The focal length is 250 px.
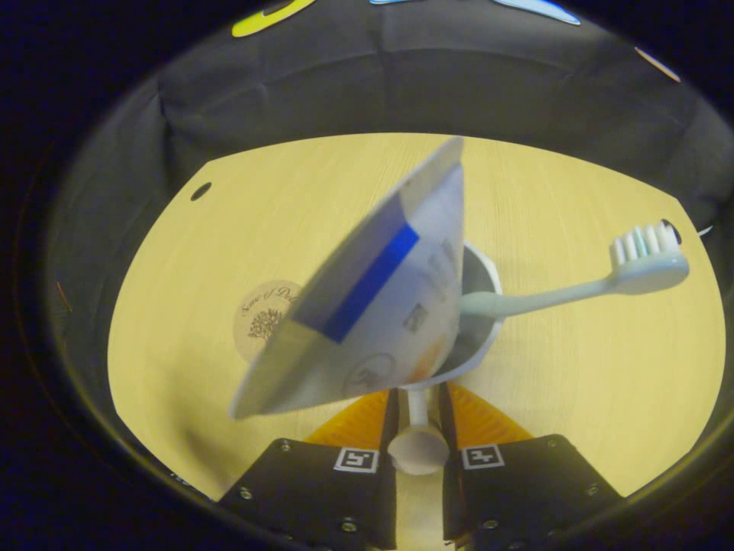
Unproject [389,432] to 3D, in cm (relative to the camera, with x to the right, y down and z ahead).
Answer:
(0.6, 7.6, 8.5)

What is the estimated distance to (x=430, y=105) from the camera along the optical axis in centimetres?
33.2

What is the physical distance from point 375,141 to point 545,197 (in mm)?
271

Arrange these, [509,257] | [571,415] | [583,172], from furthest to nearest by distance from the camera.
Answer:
[583,172] → [509,257] → [571,415]

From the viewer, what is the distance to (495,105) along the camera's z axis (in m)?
0.279

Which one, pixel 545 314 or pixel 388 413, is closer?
pixel 388 413

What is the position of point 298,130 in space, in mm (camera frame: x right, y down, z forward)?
(-178, -373, 457)

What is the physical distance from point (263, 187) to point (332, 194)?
0.140m

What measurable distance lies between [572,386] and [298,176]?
0.415 meters

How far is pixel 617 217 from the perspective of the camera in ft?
0.591

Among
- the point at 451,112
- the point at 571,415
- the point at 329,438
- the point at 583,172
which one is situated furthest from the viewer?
the point at 451,112

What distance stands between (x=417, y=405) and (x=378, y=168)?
0.970 ft

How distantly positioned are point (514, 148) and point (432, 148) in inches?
5.30

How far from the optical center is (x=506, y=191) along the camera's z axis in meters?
0.230

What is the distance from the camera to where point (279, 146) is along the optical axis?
1.355ft

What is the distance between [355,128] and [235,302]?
443 mm

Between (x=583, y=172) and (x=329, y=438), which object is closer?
(x=329, y=438)

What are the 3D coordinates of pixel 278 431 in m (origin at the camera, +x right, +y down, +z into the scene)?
(-0.079, 0.137, 0.149)

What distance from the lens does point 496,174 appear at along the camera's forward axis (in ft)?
0.819

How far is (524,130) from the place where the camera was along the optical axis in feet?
0.972

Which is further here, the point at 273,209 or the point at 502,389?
the point at 273,209

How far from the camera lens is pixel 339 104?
15.12 inches

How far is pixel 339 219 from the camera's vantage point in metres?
0.247
